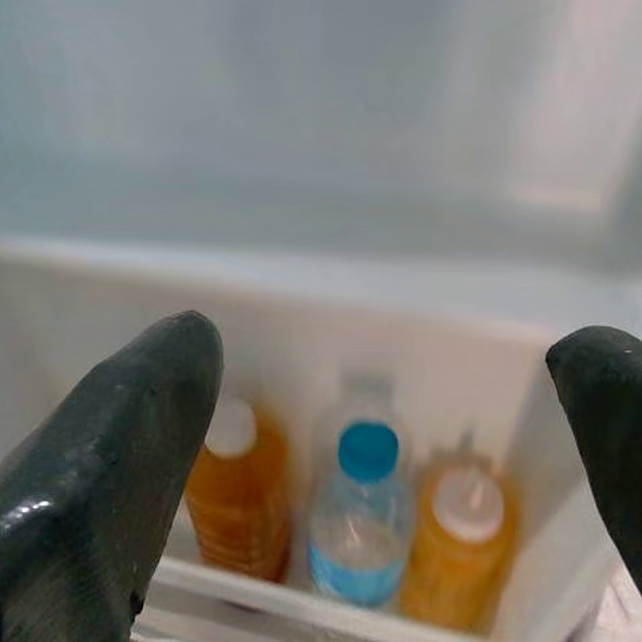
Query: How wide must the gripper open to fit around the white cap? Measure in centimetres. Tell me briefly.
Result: Looks like 3.7 centimeters.
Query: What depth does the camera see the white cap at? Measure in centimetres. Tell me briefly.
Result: The white cap sits about 29.0 centimeters away.
